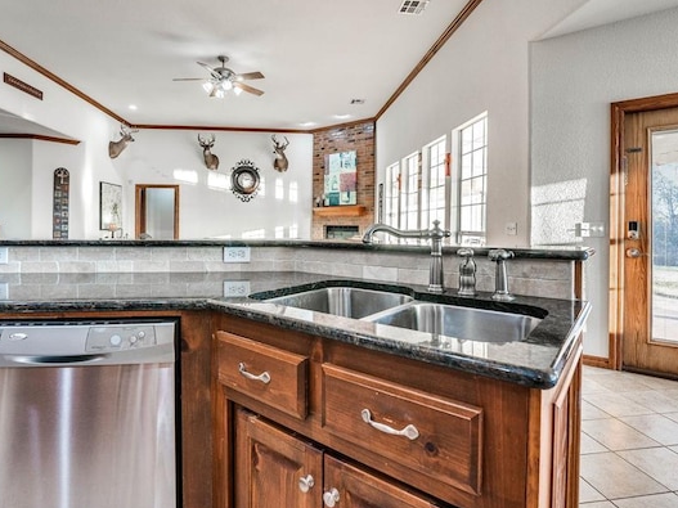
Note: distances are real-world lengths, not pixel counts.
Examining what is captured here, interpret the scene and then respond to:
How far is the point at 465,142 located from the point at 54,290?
12.3ft

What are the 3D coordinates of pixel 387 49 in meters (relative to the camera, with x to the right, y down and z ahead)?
(0.54, -2.27, 4.52)

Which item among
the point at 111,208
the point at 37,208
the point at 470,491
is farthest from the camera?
the point at 111,208

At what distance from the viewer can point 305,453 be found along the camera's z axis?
102cm

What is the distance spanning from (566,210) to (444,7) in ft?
6.83

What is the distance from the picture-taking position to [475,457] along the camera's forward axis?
0.74 metres

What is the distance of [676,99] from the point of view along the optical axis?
2838 millimetres

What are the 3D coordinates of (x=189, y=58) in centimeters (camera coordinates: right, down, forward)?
(-174, -228, 474)

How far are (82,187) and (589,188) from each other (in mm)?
6711

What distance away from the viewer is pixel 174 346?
49.6 inches

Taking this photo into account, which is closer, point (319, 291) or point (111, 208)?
point (319, 291)

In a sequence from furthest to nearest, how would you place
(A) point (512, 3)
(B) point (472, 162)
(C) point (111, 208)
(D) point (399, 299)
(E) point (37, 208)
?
(C) point (111, 208) → (E) point (37, 208) → (B) point (472, 162) → (A) point (512, 3) → (D) point (399, 299)

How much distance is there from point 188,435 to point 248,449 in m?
0.24

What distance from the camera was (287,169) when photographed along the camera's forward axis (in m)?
8.07

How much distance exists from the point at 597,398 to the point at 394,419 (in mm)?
2475

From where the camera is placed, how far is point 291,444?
106 centimetres

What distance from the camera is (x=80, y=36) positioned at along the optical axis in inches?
163

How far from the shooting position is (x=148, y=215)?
7879 millimetres

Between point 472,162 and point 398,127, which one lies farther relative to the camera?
point 398,127

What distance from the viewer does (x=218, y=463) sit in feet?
4.24

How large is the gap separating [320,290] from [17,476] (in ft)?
3.61

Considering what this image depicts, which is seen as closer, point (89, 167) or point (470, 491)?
point (470, 491)

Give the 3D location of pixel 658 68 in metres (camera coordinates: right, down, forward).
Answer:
(2.23, -1.30, 2.87)
